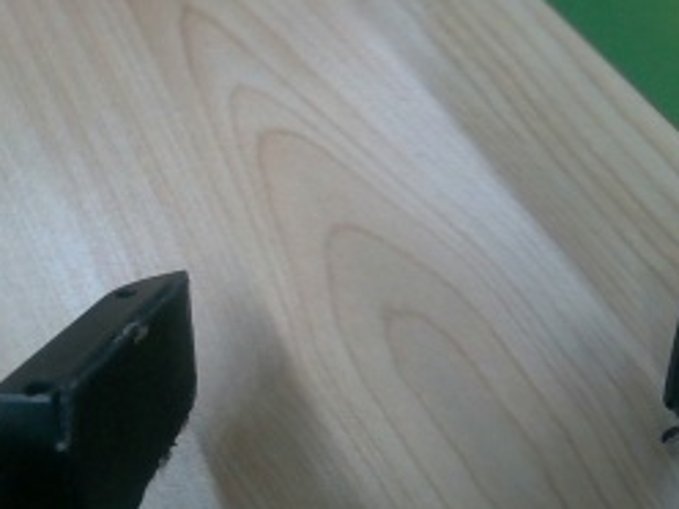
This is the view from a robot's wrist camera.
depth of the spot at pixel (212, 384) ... 0.112 metres.
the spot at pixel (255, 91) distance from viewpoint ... 0.141 metres.
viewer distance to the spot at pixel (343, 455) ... 0.103 metres.
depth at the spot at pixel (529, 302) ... 0.112 metres.
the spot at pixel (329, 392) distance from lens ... 0.109 metres.
